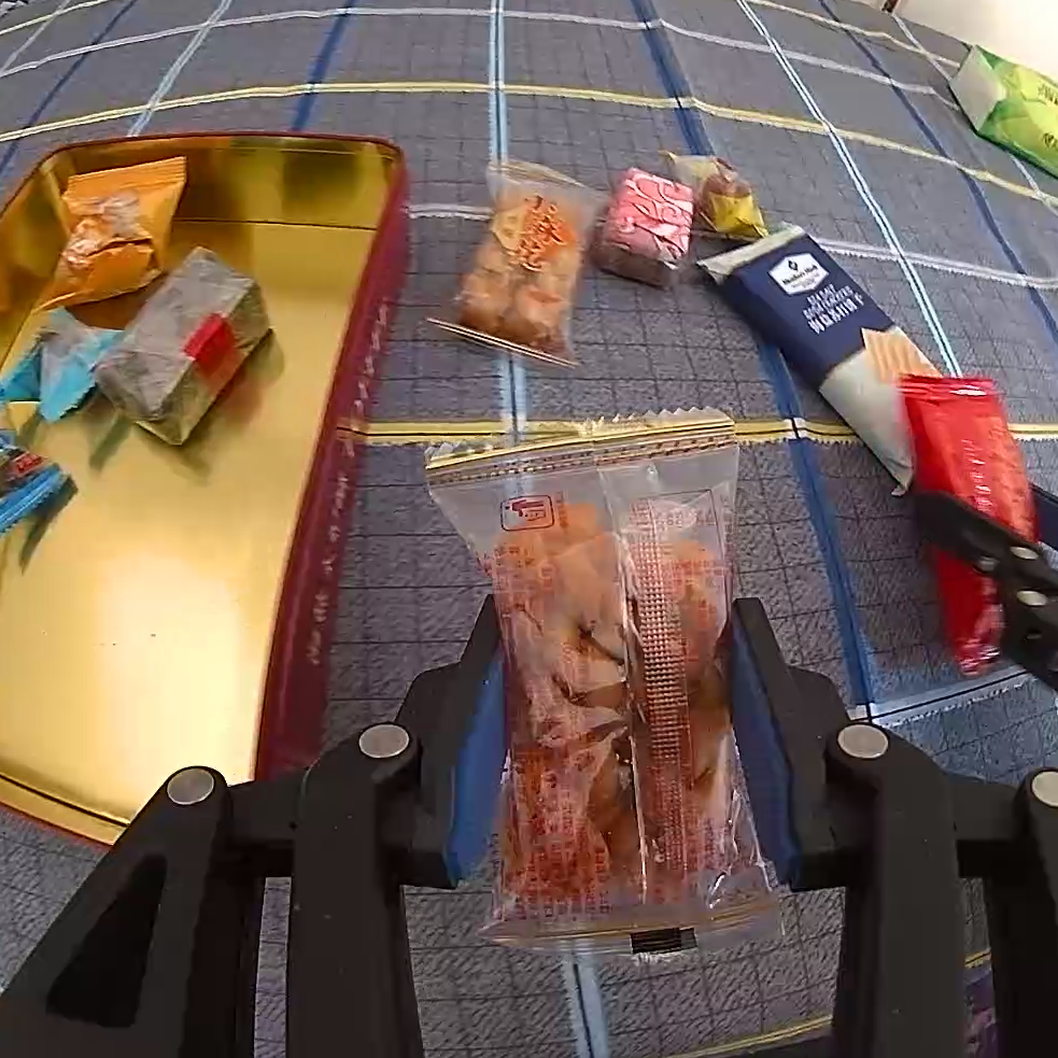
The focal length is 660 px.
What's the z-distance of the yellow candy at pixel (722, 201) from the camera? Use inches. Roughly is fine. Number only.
11

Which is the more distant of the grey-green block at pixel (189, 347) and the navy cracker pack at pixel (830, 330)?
navy cracker pack

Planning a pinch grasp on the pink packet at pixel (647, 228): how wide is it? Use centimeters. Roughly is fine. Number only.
4

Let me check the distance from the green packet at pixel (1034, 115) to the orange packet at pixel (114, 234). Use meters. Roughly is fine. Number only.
0.60

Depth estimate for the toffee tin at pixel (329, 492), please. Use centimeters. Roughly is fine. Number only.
16

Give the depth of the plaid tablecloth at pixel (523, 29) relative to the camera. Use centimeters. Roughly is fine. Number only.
37

